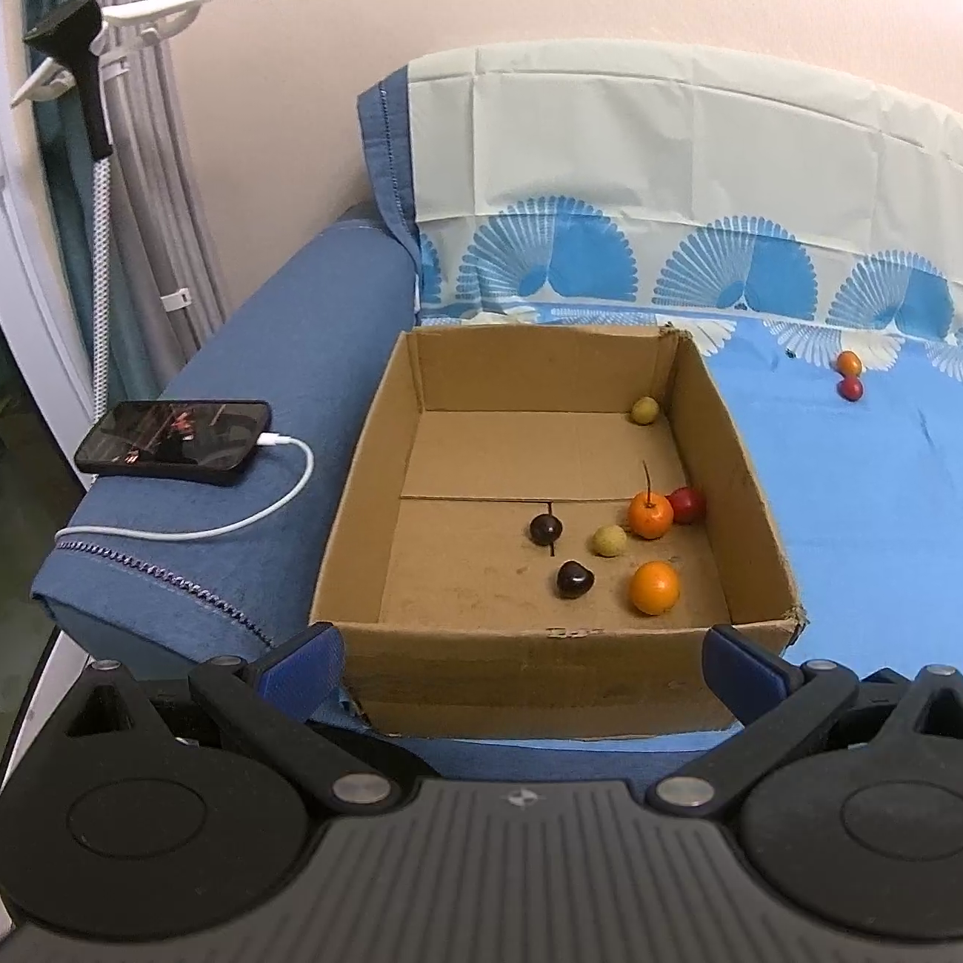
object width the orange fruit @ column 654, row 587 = 3.7 cm
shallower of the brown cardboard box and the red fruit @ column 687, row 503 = the red fruit
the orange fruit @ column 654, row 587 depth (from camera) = 37.9 cm
